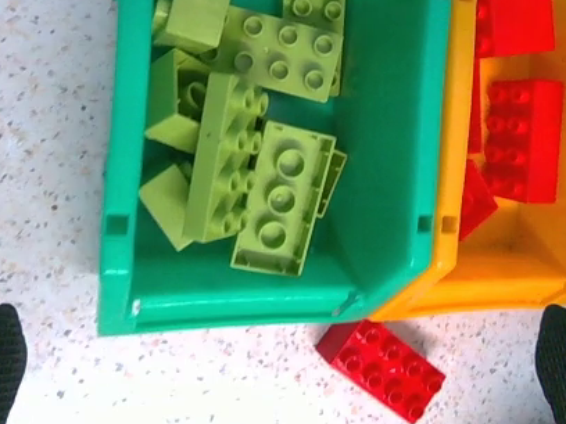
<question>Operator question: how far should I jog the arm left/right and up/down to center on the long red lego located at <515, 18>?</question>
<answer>Right by 115 millimeters and up by 5 millimeters</answer>
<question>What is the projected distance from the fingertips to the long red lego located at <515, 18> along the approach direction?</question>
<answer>199 millimeters</answer>
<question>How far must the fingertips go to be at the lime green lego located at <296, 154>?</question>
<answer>144 millimeters</answer>
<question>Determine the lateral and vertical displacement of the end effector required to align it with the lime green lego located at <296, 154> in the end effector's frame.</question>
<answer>Right by 6 millimeters and down by 39 millimeters</answer>
